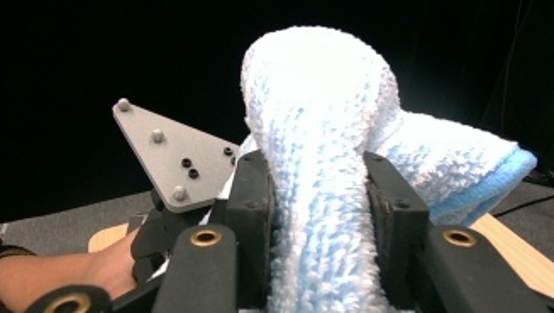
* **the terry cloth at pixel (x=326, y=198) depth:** 8cm
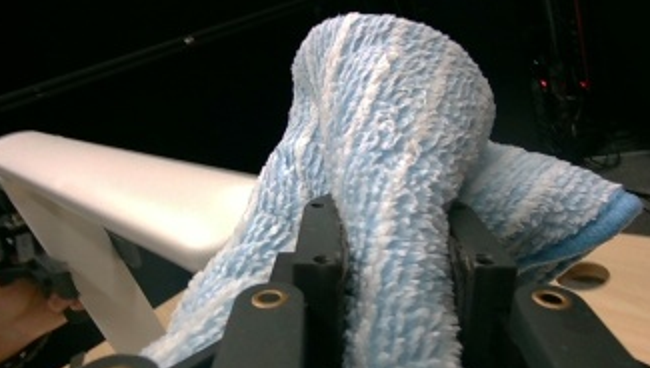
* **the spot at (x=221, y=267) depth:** 11cm
